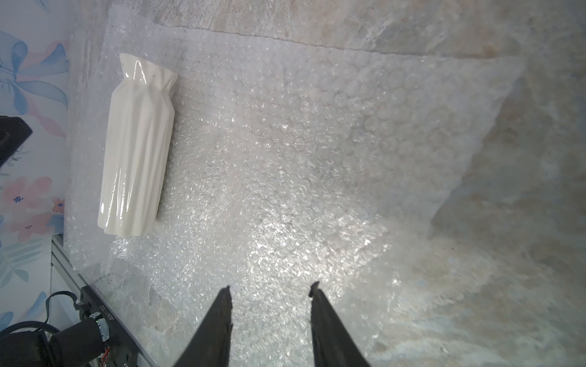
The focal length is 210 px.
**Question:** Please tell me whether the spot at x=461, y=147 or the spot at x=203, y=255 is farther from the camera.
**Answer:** The spot at x=203, y=255.

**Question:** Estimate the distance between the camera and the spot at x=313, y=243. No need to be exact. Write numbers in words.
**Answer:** Seventeen centimetres.

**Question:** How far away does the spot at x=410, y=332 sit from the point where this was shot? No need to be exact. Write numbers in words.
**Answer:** Fourteen centimetres.

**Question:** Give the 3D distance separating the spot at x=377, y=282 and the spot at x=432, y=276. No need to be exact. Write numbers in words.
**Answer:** Four centimetres.

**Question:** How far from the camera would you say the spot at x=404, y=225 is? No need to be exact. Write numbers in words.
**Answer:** Fourteen centimetres.

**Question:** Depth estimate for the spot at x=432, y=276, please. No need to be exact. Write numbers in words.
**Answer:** Thirteen centimetres.

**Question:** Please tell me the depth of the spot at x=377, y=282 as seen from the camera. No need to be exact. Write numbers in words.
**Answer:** Fifteen centimetres.

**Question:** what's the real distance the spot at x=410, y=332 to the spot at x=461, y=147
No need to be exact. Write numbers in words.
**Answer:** Twelve centimetres.

